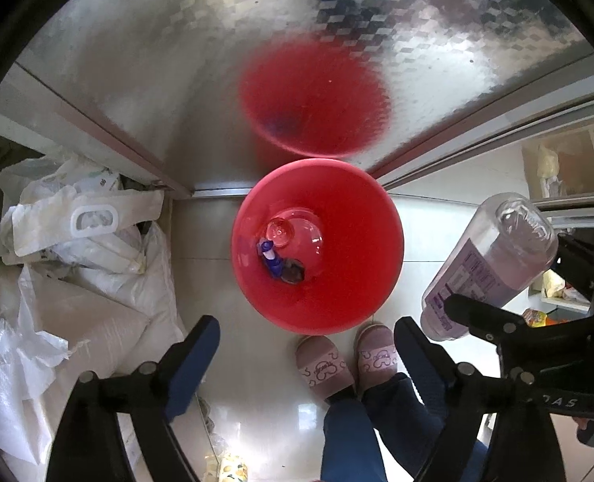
| floor in frame | Yes. |
| the patterned metal panel at (151, 84) depth | 10.7 centimeters. |
| nearer of point (380, 210) and point (410, 359) | Point (410, 359). |
